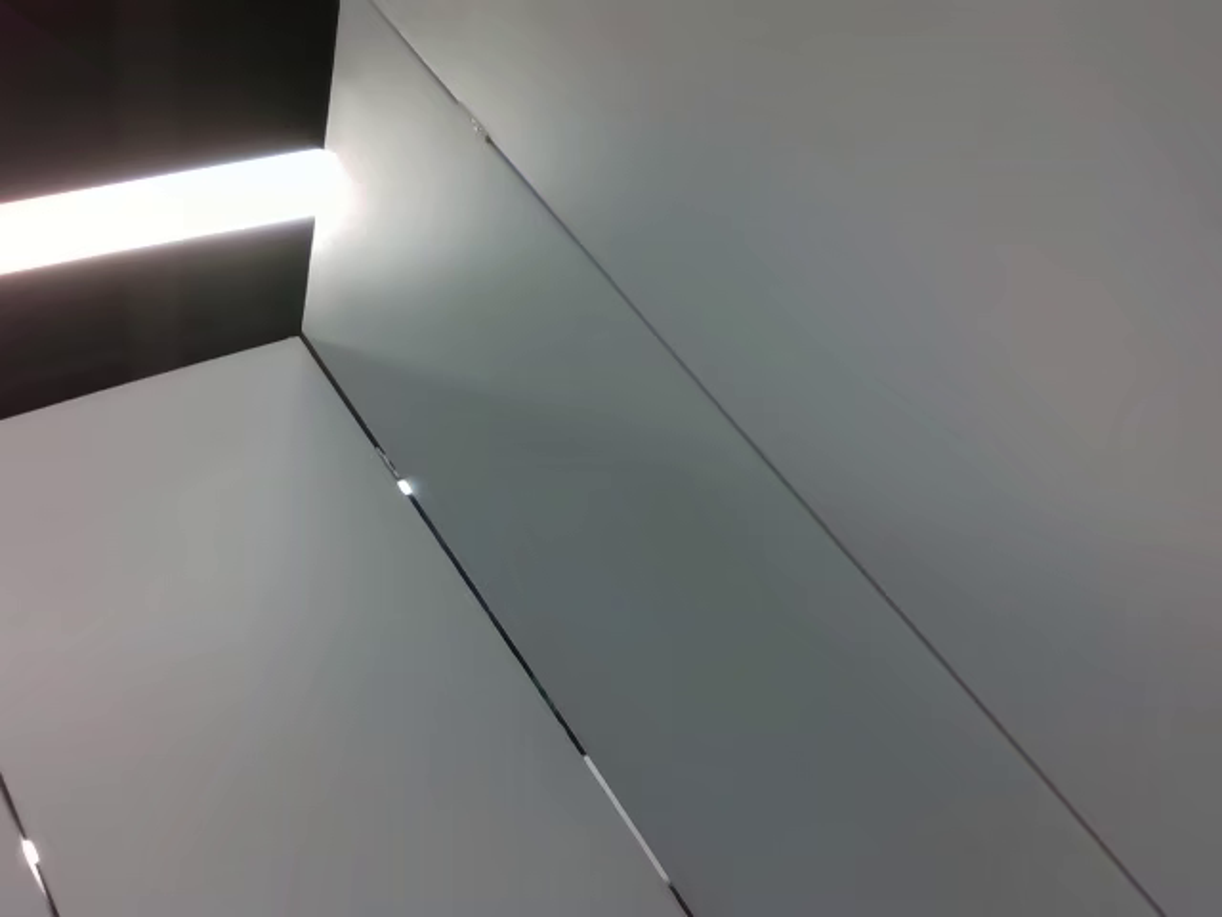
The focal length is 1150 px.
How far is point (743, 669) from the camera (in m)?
0.806
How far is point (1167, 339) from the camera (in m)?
0.502
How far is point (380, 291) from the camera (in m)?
1.075
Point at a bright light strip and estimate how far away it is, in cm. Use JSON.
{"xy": [294, 186], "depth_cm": 203.0}
